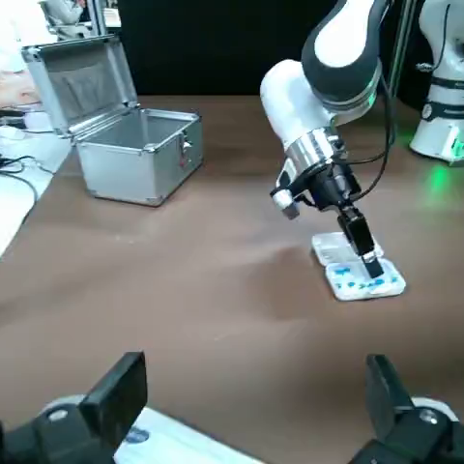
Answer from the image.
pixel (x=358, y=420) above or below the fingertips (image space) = below
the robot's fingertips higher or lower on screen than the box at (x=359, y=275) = lower
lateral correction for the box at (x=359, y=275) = right
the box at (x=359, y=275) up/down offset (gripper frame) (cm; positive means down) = 6.0
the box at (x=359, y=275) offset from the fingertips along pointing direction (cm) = 40.9
